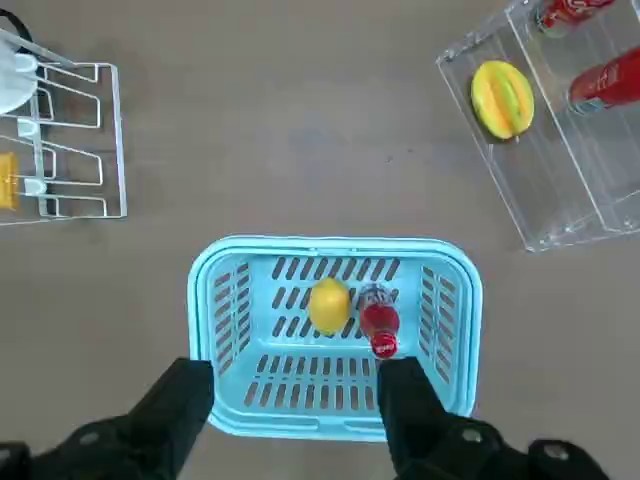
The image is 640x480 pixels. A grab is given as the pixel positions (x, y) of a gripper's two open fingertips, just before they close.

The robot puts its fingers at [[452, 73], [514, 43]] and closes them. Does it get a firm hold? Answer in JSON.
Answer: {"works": false, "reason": "slips"}

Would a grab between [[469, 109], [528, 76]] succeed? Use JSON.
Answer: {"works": true}

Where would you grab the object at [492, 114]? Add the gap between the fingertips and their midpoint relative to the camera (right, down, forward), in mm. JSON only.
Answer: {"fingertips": [[472, 118], [531, 79]], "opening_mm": 90, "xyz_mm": [239, -194, 514]}

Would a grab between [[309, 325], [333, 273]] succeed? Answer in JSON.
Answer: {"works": true}

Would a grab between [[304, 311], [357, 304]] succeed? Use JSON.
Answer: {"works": false, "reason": "blocked"}

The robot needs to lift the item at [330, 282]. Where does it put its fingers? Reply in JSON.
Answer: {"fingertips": [[309, 281], [346, 326]]}

